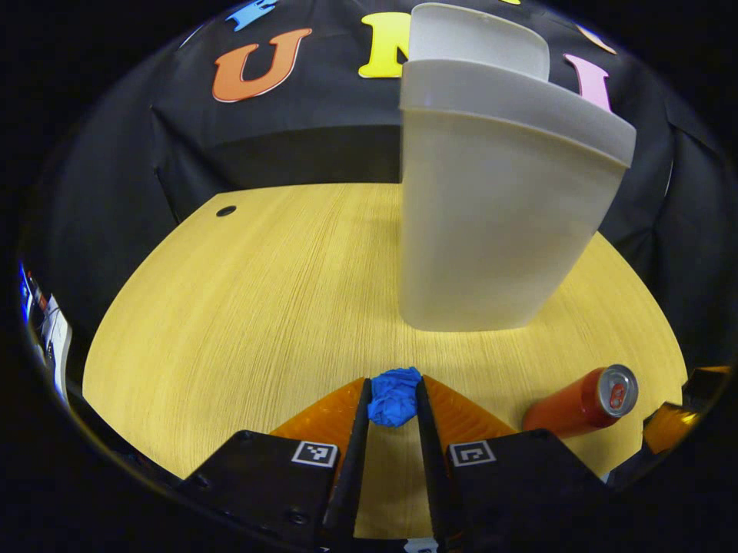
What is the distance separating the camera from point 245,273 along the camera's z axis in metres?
0.308

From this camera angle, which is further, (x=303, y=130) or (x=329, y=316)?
(x=303, y=130)

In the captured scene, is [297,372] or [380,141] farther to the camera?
[380,141]

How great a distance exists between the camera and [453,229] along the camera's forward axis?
0.139 m

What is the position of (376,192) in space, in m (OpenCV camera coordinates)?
(0.012, -0.211, 0.515)

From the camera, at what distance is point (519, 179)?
106mm

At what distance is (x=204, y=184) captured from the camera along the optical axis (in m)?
0.621

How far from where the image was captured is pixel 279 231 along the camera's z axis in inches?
15.21

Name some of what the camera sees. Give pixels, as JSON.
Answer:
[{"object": "garbage bin", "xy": [493, 222]}, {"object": "crumpled paper", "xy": [393, 396]}]

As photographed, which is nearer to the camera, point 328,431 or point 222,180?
point 328,431

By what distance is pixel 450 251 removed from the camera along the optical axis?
6.00 inches

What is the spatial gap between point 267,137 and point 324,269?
0.517 m

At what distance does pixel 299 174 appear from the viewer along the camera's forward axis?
60.6cm

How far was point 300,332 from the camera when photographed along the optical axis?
0.769ft

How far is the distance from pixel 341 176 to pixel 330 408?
0.629 m

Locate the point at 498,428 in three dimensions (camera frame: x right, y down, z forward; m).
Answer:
(0.049, 0.069, 0.070)

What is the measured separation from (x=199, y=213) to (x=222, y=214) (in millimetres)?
103

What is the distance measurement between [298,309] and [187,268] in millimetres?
240
